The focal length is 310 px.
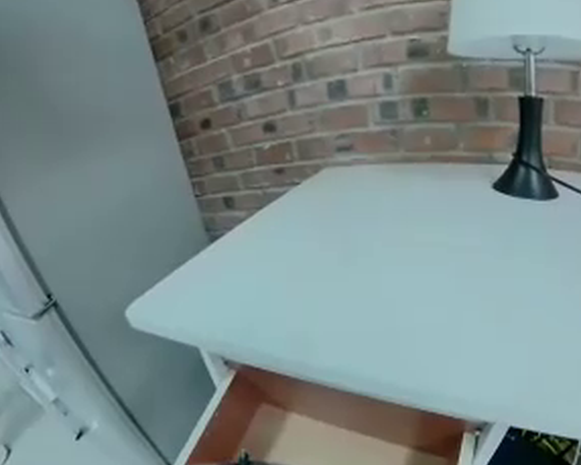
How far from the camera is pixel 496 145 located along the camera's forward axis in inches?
23.09

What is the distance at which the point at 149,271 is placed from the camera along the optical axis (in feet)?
2.353

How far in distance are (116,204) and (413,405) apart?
0.695 m

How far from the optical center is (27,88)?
1.495 ft

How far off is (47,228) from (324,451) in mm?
616

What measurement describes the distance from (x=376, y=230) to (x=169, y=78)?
77.6 centimetres

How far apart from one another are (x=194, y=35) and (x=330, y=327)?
0.842 metres

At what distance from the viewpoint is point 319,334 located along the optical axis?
211 millimetres

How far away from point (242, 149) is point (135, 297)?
47.9 centimetres

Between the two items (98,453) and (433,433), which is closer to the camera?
(433,433)

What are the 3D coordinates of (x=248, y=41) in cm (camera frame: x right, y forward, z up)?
(-8.8, 71.2, 46.2)

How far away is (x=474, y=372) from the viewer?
0.158m

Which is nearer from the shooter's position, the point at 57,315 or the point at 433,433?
the point at 433,433

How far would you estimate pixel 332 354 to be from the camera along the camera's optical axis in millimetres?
189

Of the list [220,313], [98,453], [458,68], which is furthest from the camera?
[98,453]

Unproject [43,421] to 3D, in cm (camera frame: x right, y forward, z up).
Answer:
(-113.1, 94.4, -80.3)

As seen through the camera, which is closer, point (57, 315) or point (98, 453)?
point (57, 315)

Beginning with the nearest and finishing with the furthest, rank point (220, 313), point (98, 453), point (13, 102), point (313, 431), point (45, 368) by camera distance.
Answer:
point (220, 313) → point (313, 431) → point (13, 102) → point (45, 368) → point (98, 453)

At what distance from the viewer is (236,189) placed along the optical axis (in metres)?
0.899

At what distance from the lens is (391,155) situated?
692 millimetres

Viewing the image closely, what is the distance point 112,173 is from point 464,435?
0.770 m

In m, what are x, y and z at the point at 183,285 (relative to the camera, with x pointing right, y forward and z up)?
(-0.115, 0.314, -0.054)

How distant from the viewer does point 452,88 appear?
0.587 m
